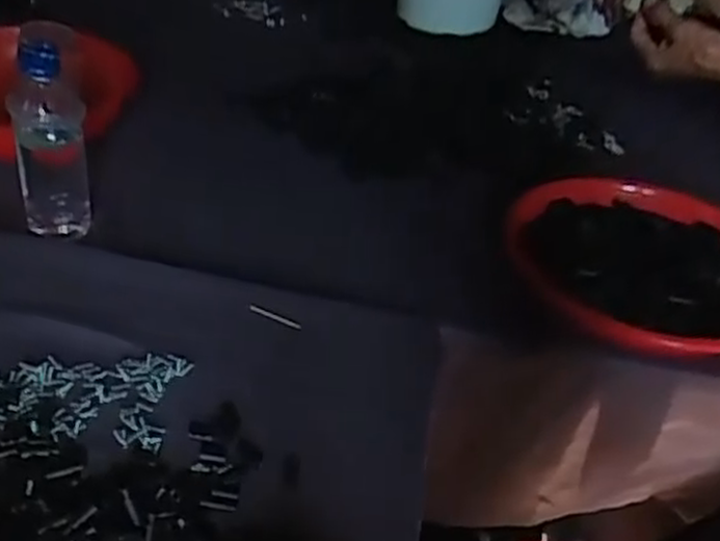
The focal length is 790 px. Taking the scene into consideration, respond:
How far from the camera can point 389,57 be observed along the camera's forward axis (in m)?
1.122

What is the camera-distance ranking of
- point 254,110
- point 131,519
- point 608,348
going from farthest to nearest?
point 254,110 > point 608,348 > point 131,519

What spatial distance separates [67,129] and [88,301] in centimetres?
16.9

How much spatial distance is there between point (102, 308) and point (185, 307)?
0.066m

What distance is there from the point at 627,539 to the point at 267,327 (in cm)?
63.3

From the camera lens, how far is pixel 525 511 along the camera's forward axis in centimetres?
82.2

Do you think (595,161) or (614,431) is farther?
(595,161)

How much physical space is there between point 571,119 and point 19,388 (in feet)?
2.548

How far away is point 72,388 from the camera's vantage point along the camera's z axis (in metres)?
0.542

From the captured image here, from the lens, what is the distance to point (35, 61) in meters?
0.601

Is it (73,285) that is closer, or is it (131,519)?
(131,519)

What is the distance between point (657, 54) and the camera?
0.924 metres

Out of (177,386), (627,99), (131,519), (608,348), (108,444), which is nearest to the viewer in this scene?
(131,519)

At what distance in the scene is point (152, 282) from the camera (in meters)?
0.641

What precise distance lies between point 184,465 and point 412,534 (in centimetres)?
15.5

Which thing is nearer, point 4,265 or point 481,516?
point 4,265

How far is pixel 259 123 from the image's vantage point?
96.1cm

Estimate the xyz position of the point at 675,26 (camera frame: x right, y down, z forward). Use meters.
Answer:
(0.327, -0.252, 0.928)

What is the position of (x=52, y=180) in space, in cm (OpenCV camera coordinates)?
(-28.7, -8.3, 71.9)

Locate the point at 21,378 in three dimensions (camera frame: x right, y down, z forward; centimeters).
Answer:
(-24.3, 7.7, 53.8)

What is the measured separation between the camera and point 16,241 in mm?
652

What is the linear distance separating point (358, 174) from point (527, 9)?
1.824 ft

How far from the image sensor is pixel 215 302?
0.638 meters
